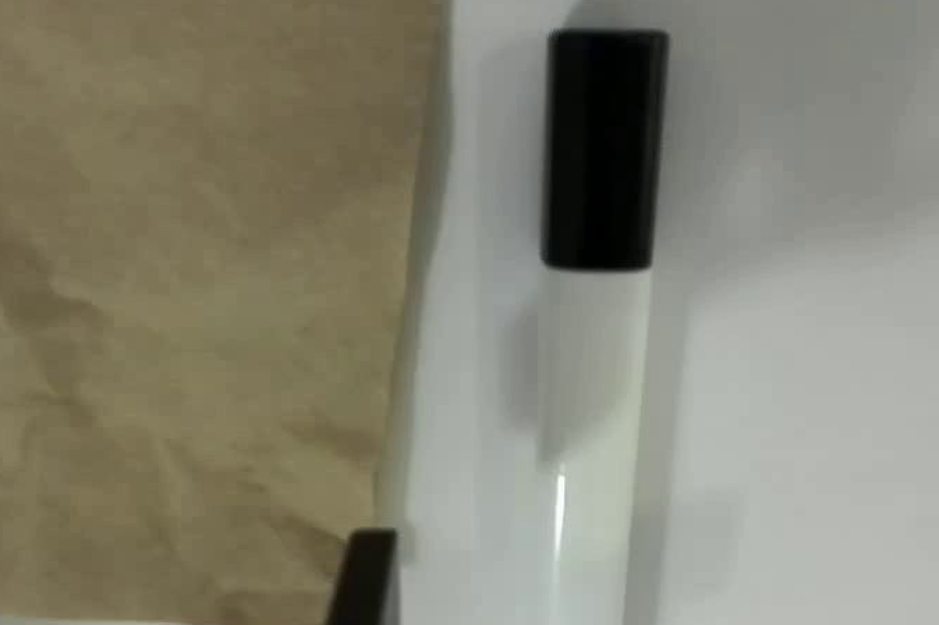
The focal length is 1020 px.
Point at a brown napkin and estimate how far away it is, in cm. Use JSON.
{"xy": [84, 138], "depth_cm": 15.5}
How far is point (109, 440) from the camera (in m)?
0.173
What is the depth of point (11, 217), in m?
0.159
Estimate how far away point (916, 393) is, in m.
0.187
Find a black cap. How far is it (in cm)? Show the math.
Location: (610, 61)
Edge pixels: (600, 269), (609, 29)
Span in pixels = √((609 − 600)² + (269 − 29)²) = 240 px
Real span ≈ 3.5 cm
Distance = focal length × real span / span in pixels = 1020 × 3.5 / 240 = 14.9 cm
